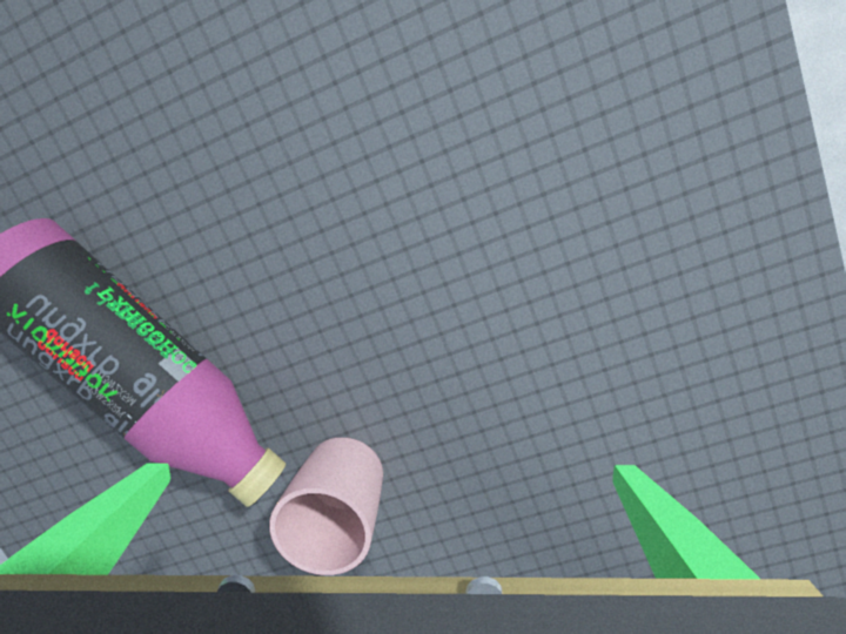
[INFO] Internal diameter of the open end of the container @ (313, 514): 0.05 m
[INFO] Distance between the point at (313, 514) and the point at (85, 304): 0.16 m
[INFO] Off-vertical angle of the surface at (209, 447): 56°
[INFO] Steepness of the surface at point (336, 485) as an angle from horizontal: 89°
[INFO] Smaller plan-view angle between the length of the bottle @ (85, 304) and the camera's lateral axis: 45°
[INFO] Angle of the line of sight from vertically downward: 18°
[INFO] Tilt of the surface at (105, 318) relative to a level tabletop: 56°
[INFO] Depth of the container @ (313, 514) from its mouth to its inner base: 0.05 m
